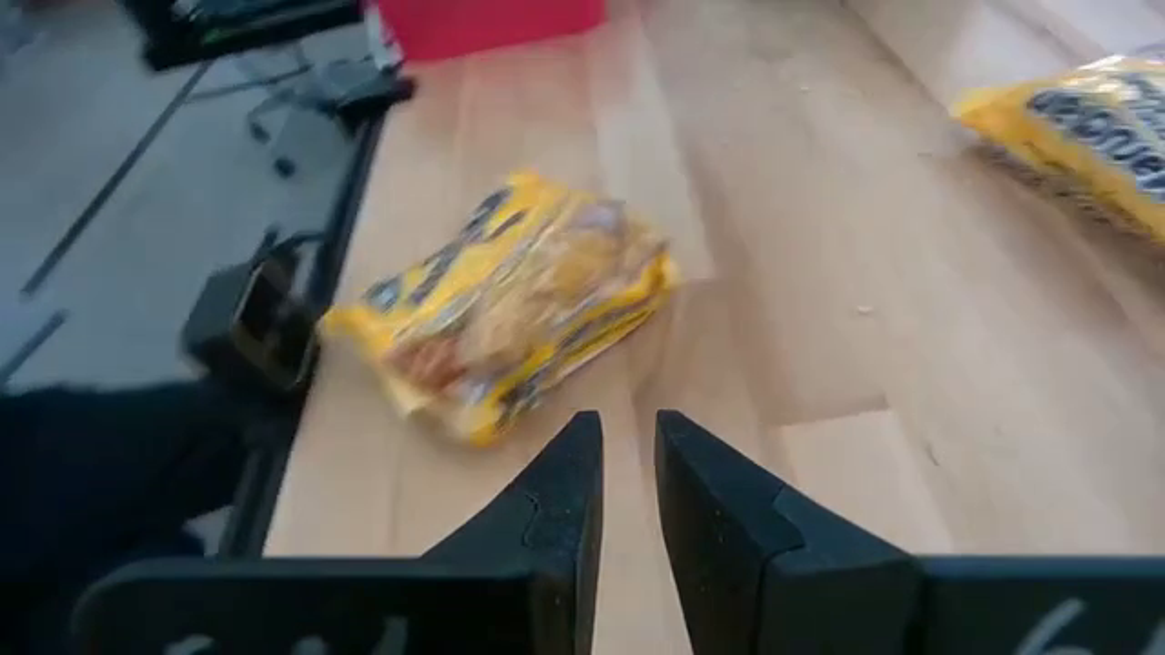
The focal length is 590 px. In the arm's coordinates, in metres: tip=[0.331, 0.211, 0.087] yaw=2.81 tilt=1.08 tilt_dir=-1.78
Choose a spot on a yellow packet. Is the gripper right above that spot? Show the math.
Yellow packet: pixel (476, 328)
Where the gripper would land: (683, 602)
Gap right in the image ≈ -0.065 m
Gap up in the image ≈ 0.092 m
Image right, in the arm's axes = (cos(yaw), sin(yaw)) = (cos(2.81), sin(2.81)) = (-0.946, 0.326)
Image up, in the arm's axes = (-sin(yaw), cos(yaw)) = (-0.326, -0.946)
Move = gap right * image right + gap up * image up = -0.065 * (-0.946, 0.326) + 0.092 * (-0.326, -0.946) = (0.031, -0.108) m
New position = tip + move = (0.331, 0.211) + (0.031, -0.108) = (0.362, 0.103) m
Distance to move = sqrt(0.031^2 + (-0.108)^2) = 0.112 m
Lined up (within 0.02 m)? 0.112 >= 0.02, so no
